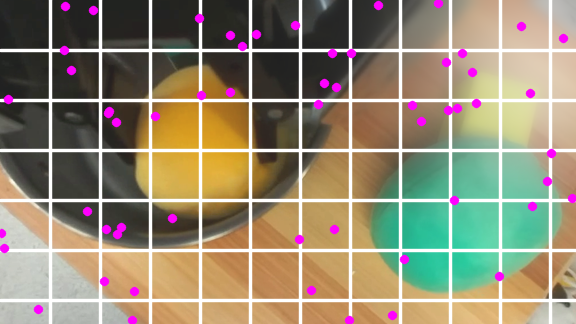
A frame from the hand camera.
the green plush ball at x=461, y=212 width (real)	0.07 m
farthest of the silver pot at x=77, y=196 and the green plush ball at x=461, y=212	the silver pot
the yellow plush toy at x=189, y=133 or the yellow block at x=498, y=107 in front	the yellow plush toy
